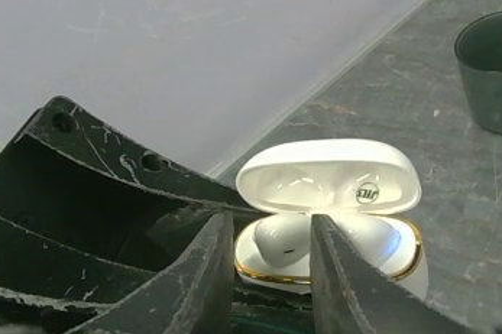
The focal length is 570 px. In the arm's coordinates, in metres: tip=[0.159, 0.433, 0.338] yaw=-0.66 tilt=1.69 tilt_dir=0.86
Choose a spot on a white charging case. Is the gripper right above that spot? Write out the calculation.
White charging case: at (320, 177)
Where the gripper would land: (287, 252)
Offset right in the image ≈ 0.014 m
Offset up in the image ≈ 0.015 m
Image right, in the arm's axes = (cos(yaw), sin(yaw)) = (cos(-0.66), sin(-0.66)) = (0.790, -0.613)
Image up, in the arm's axes = (-sin(yaw), cos(yaw)) = (0.613, 0.790)
Move = offset right × image right + offset up × image up = 0.014 × (0.790, -0.613) + 0.015 × (0.613, 0.790) = (0.020, 0.003) m
Target = tip + move = (0.159, 0.433) + (0.020, 0.003) = (0.179, 0.436) m
Distance to move = √(0.020² + 0.003²) = 0.02022 m
Lined up (within 0.02 m)? 0.02022 ≥ 0.02, so no
